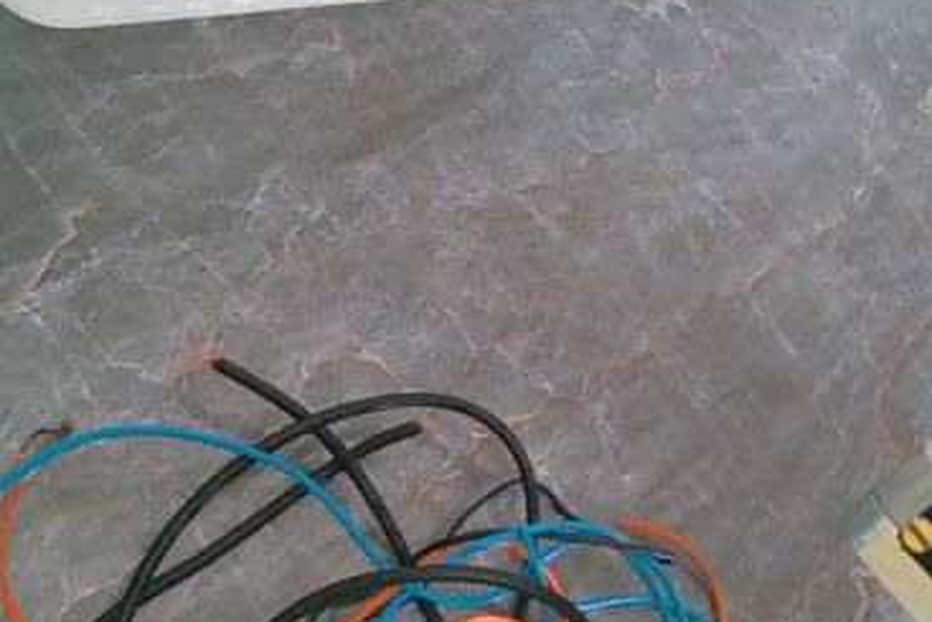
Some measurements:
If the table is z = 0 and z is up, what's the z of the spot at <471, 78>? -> 0 mm
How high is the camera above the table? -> 202 mm
